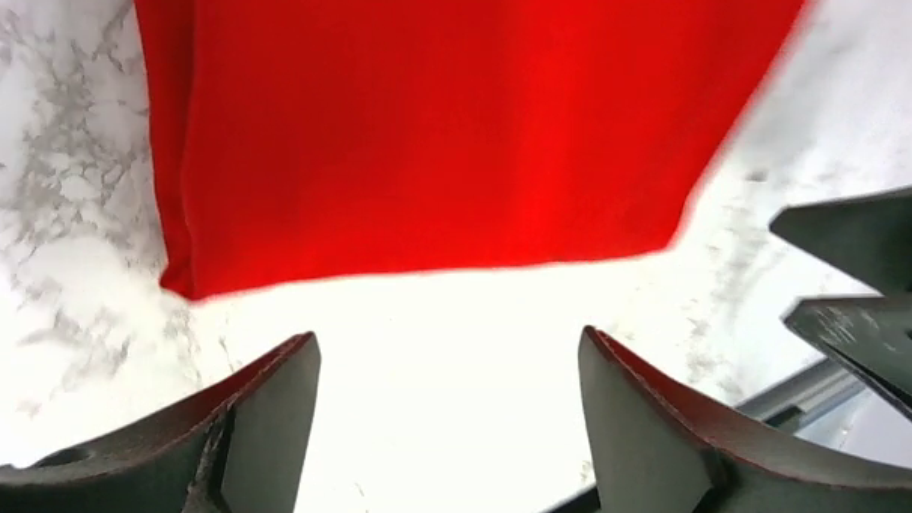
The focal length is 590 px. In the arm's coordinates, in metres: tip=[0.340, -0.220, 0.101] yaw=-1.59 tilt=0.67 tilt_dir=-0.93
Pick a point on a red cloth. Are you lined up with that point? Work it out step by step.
Red cloth: pixel (419, 88)
Spot straight below the gripper: (341, 246)
Error right in the image ~ 0.028 m
Error up in the image ~ 0.051 m
Image right, in the arm's axes = (cos(yaw), sin(yaw)) = (cos(-1.59), sin(-1.59)) = (-0.019, -1.000)
Image up, in the arm's axes = (-sin(yaw), cos(yaw)) = (1.000, -0.019)
Move = error right * image right + error up * image up = 0.028 * (-0.019, -1.000) + 0.051 * (1.000, -0.019) = (0.050, -0.029) m
Target = tip + move = (0.340, -0.220) + (0.050, -0.029) = (0.390, -0.249) m
Length of the move = sqrt(0.050**2 + (-0.029)**2) = 0.058 m
Lined up (within 0.02 m)? 0.058 >= 0.02, so no
